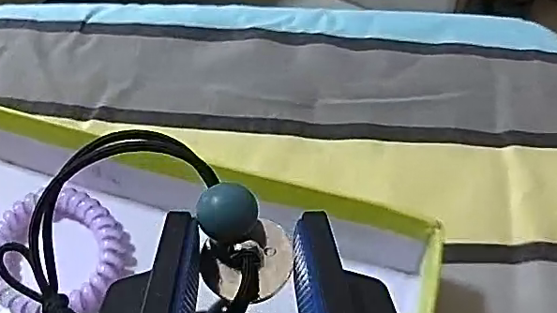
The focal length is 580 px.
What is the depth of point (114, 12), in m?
0.282
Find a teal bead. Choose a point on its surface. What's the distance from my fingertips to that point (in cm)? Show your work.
Where the fingertips would meet: at (245, 246), depth ≈ 12.9 cm
Teal bead: at (226, 212), depth ≈ 11.6 cm
Forward = object depth - fingertip depth = 11.6 - 12.9 = -1.3 cm
Right of the fingertips ≈ -0.4 cm
Down from the fingertips ≈ -1.1 cm
Distance = √(forward² + right² + down²) = √((-1.3)² + (-0.4)² + (-1.1)²) = 1.7 cm
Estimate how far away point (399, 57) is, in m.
0.252
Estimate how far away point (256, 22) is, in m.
0.271
